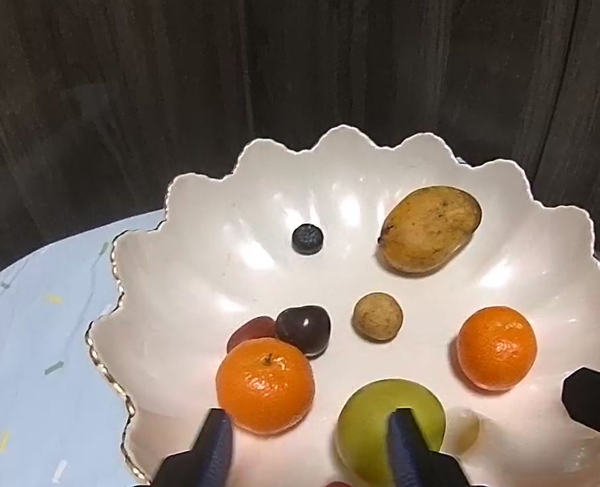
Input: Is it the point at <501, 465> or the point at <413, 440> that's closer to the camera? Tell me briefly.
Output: It looks like the point at <413, 440> is nearer.
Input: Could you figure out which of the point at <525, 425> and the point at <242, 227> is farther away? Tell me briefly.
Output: The farther one is the point at <242, 227>.
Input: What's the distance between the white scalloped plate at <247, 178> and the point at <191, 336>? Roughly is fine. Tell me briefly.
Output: Just about 11 cm.
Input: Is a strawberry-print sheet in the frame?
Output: No.
